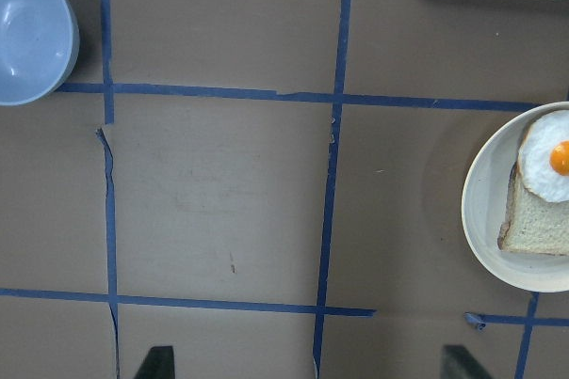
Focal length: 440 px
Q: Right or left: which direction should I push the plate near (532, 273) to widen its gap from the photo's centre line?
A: right
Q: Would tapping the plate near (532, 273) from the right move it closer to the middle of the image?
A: yes
